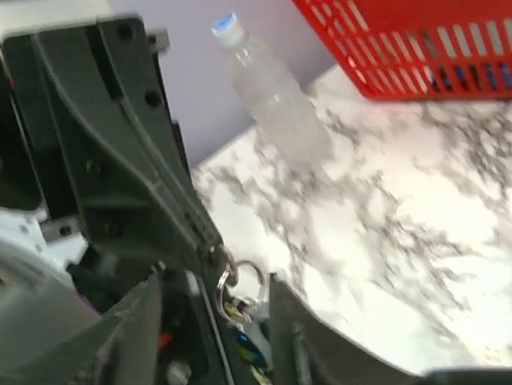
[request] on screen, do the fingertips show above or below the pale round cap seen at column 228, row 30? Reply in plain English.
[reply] The fingertips appear below the pale round cap seen at column 228, row 30 in the picture.
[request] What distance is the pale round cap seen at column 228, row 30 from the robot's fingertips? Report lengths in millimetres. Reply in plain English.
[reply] The gap between the jaw tips and the pale round cap seen at column 228, row 30 is about 396 millimetres.
